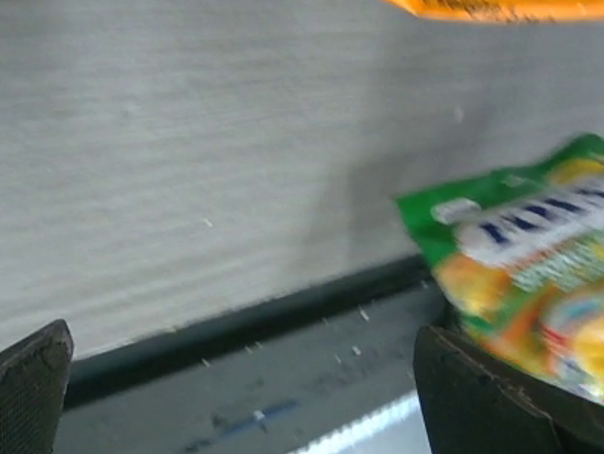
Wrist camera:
Question: distance from camera to the spot at (3, 254) in inches? Return JSON.
Answer: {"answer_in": 9.4}

Question: Give me the range from the camera to the spot at (595, 260). Report lengths in inches. Return JSON.
Answer: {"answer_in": 12.1}

Question: Not the pixel distance, the real one: how far is the spot at (563, 72) from the spot at (3, 254) in inches? Return JSON.
Answer: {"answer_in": 16.0}

Question: What is the depth value of the spot at (163, 324) in inches? Return JSON.
Answer: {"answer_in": 12.1}

Question: How far do you reckon the spot at (135, 261) is from the spot at (595, 375) in inches? Return JSON.
Answer: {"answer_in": 8.9}

Question: Which object has the greater depth, the spot at (299, 348) or the spot at (135, 261)? Return JSON.
Answer: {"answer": "spot at (299, 348)"}

Question: For this image, determine the depth of the spot at (595, 375). Report lengths in inches. Return JSON.
Answer: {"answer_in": 11.4}

Question: Calculate the distance from the spot at (299, 348) to the spot at (595, 260). Report lengths in inches. Return JSON.
Answer: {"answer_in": 7.1}

